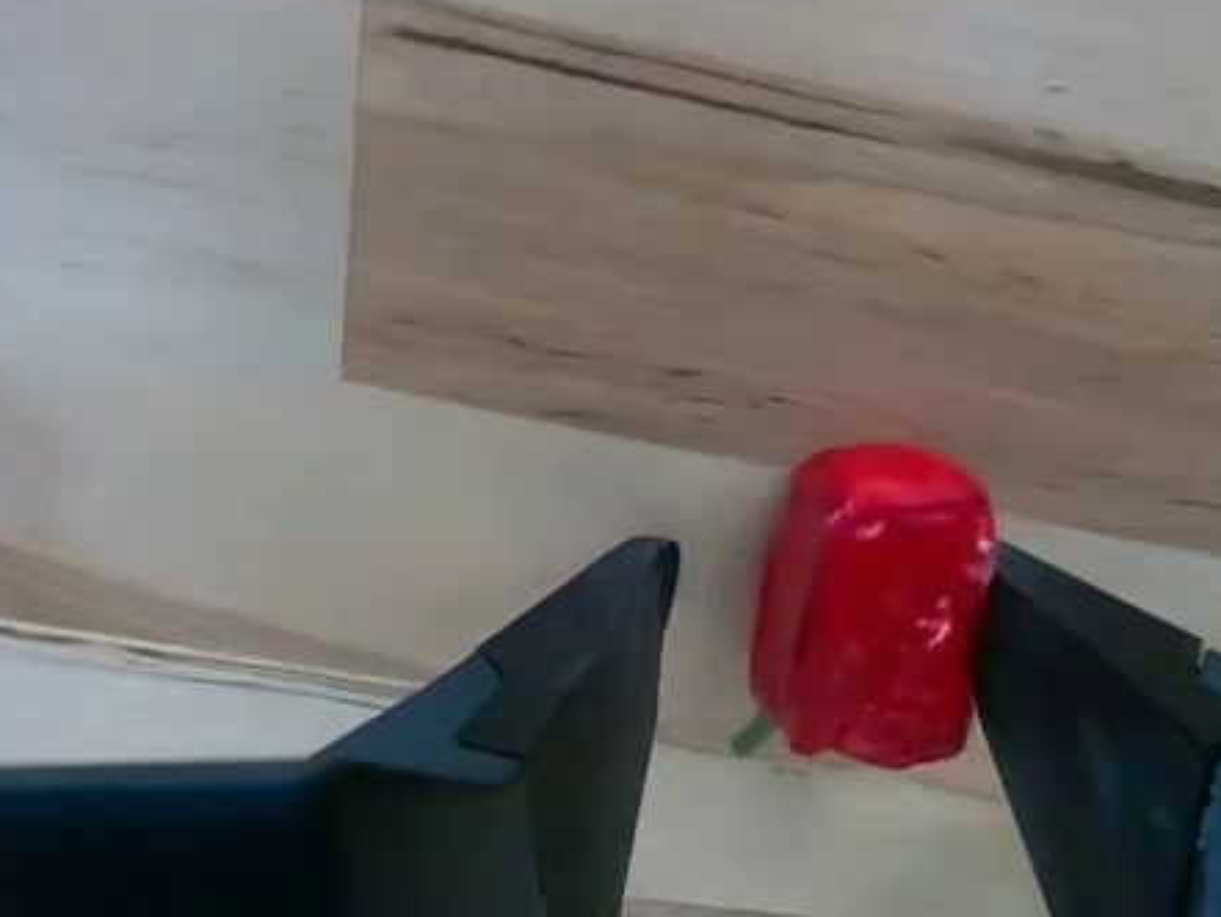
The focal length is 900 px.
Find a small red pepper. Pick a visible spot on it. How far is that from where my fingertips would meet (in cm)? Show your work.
Where the fingertips would meet: pixel (827, 576), depth ≈ 10.9 cm
Small red pepper: pixel (871, 609), depth ≈ 9.3 cm
Forward = object depth - fingertip depth = 9.3 - 10.9 = -1.6 cm
Right of the fingertips ≈ 0.3 cm
Down from the fingertips ≈ 0.1 cm
Straight-line distance = sqrt(forward^2 + right^2 + down^2) = sqrt((-1.6)^2 + 0.3^2 + 0.1^2) = 1.6 cm
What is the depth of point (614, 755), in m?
0.08
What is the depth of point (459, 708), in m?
0.07
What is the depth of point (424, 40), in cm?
7.4
